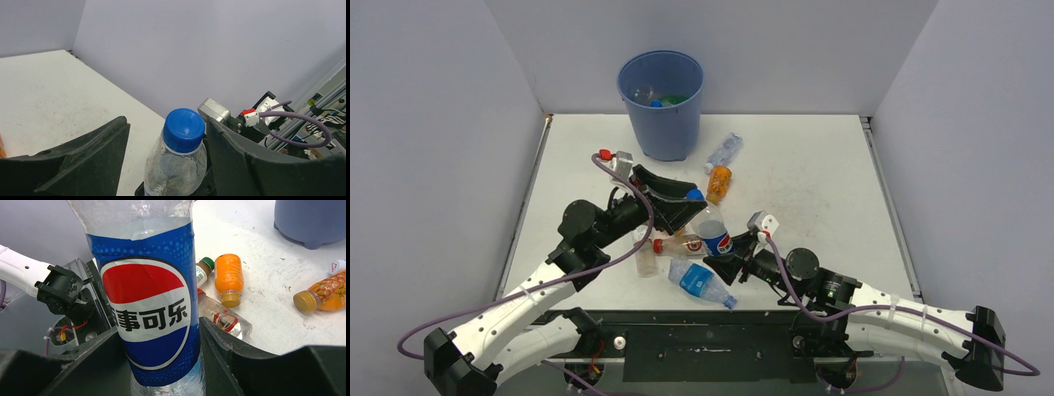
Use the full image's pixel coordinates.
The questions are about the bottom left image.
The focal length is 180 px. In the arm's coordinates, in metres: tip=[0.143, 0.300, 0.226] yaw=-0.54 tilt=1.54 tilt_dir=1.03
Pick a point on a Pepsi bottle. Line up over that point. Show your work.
Pepsi bottle: pixel (151, 306)
Where the gripper would land: (199, 382)
Gap right in the picture ≈ 0.010 m (measured parallel to the ground, though from here the point appears left of the landing spot)
Gap up in the picture ≈ -0.034 m (measured parallel to the ground, though from here the point appears above the landing spot)
Picture right, in the arm's axes = (cos(yaw), sin(yaw)) = (cos(-0.54), sin(-0.54)) = (0.858, -0.514)
Picture up, in the arm's axes = (-sin(yaw), cos(yaw)) = (0.514, 0.858)
Move = gap right × picture right + gap up × picture up = 0.010 × (0.858, -0.514) + (-0.034) × (0.514, 0.858) = (-0.009, -0.034) m
New position = tip + move = (0.143, 0.300) + (-0.009, -0.034) = (0.134, 0.266) m
Distance to move = √((-0.009)² + (-0.034)²) = 0.035 m
Lined up already (within 0.02 m)? 0.035 ≥ 0.02, so no
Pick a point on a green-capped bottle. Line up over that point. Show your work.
Green-capped bottle: pixel (202, 270)
Where the gripper would land: (199, 382)
Gap right in the picture ≈ 0.039 m
Gap up in the picture ≈ 0.237 m
Picture right, in the arm's axes = (cos(yaw), sin(yaw)) = (cos(-0.54), sin(-0.54)) = (0.858, -0.514)
Picture up, in the arm's axes = (-sin(yaw), cos(yaw)) = (0.514, 0.858)
Move = gap right × picture right + gap up × picture up = 0.039 × (0.858, -0.514) + 0.237 × (0.514, 0.858) = (0.155, 0.183) m
New position = tip + move = (0.143, 0.300) + (0.155, 0.183) = (0.298, 0.483) m
Distance to move = √(0.155² + 0.183²) = 0.240 m
Lined up already (within 0.02 m)? 0.240 ≥ 0.02, so no
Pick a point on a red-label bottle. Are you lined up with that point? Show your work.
Red-label bottle: pixel (222, 318)
Where the gripper would land: (199, 382)
Gap right in the picture ≈ 0.059 m
Gap up in the picture ≈ 0.091 m
Picture right, in the arm's axes = (cos(yaw), sin(yaw)) = (cos(-0.54), sin(-0.54)) = (0.858, -0.514)
Picture up, in the arm's axes = (-sin(yaw), cos(yaw)) = (0.514, 0.858)
Move = gap right × picture right + gap up × picture up = 0.059 × (0.858, -0.514) + 0.091 × (0.514, 0.858) = (0.097, 0.048) m
New position = tip + move = (0.143, 0.300) + (0.097, 0.048) = (0.240, 0.348) m
Distance to move = √(0.097² + 0.048²) = 0.108 m
Lined up (within 0.02 m)? 0.108 ≥ 0.02, so no
